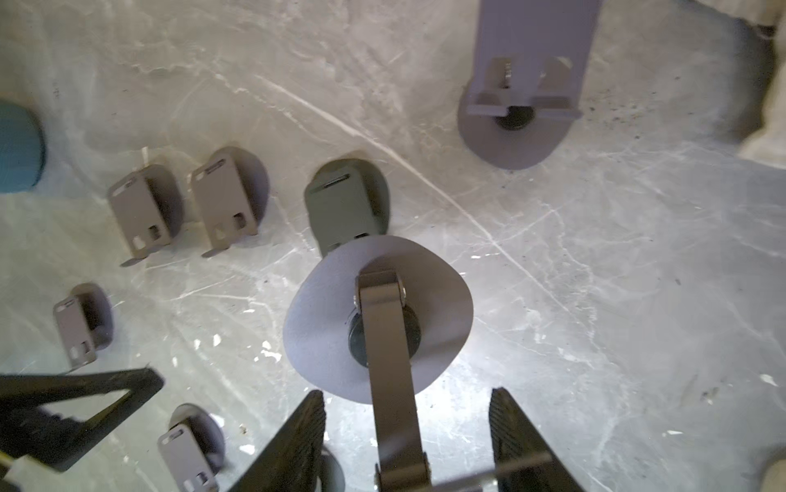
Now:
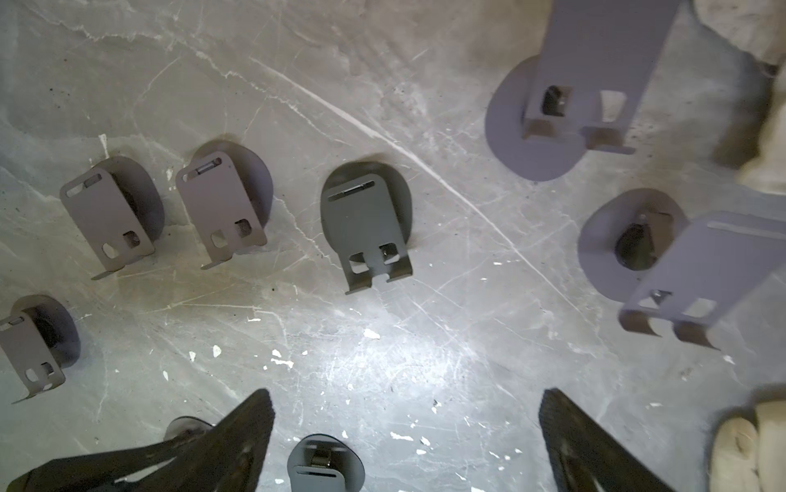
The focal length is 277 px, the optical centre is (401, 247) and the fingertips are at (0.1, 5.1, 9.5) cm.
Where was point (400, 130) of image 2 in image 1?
[378, 128]
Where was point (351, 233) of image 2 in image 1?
[329, 224]
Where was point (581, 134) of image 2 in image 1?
[531, 104]
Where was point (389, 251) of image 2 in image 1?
[364, 242]
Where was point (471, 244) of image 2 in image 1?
[448, 236]
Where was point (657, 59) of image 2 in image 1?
[597, 19]
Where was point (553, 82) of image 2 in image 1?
[493, 54]
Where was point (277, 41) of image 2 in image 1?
[276, 59]
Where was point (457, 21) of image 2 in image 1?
[429, 24]
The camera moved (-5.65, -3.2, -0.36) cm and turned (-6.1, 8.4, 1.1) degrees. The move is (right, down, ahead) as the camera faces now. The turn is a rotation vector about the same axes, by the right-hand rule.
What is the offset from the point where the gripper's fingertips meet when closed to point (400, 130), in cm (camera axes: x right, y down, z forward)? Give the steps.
Same point in image 1: (378, 128)
Lens distortion: small
Corrected for the turn = (378, 128) rotated by (6.1, -8.4, -1.1) degrees = (331, 89)
Disparity in x = 331 - 400 = -69 px
Pixels from centre = 331 - 401 = -70 px
Depth = (focal length * move right - pixels from centre * move ahead) / disparity = (277 * (-5.65) - (-70) * (-0.36)) / (-69) = (-1565.05 - 25.2) / (-69) = -1590.25 / (-69) = 23.0 cm
Right of the camera ~ -0.1 cm
Down from the camera ~ -9.0 cm
Offset = (right, down, depth) - fingertips = (-0.1, -9.0, 23.0) - (0.1, 5.1, 9.5) = (-0.2, -14.1, 13.5) cm
Between the fingers? no
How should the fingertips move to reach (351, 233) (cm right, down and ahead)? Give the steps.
Same point in image 1: (329, 224)
Lens distortion: small
Corrected for the turn = (329, 224) rotated by (6.1, -8.4, -1.1) degrees = (281, 194)
Disparity in x = 281 - 351 = -70 px
Pixels from centre = 281 - 401 = -120 px
Depth = (focal length * move right - pixels from centre * move ahead) / disparity = (277 * (-5.65) - (-120) * (-0.36)) / (-70) = (-1565.05 - 43.2) / (-70) = -1608.25 / (-70) = 23.0 cm
Right of the camera = (x - centre x) * depth / focal length = (351 - 401) * 23.0 / 277 = -4.2 cm
Down from the camera = (y - centre y) * depth / focal length = (233 - 247) * 23.0 / 277 = -1.2 cm
Offset = (right, down, depth) - fingertips = (-4.2, -1.2, 23.0) - (0.1, 5.1, 9.5) = (-4.3, -6.3, 13.5) cm
Between the fingers? no
